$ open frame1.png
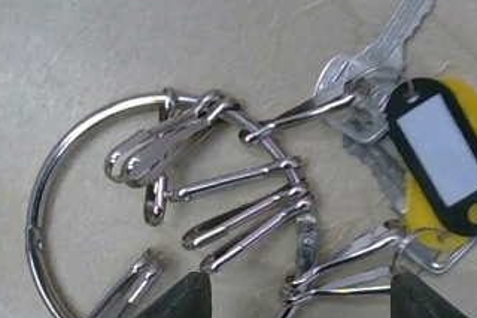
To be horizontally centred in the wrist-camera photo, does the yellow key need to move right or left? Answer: left
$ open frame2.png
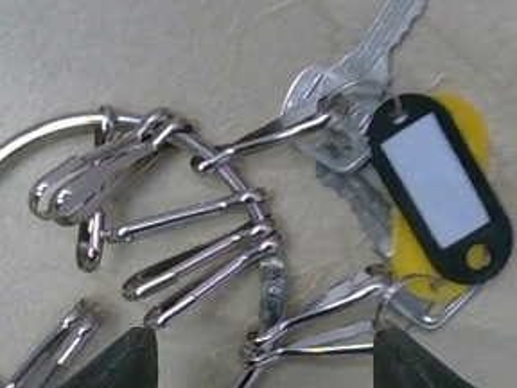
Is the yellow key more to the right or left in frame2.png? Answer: right
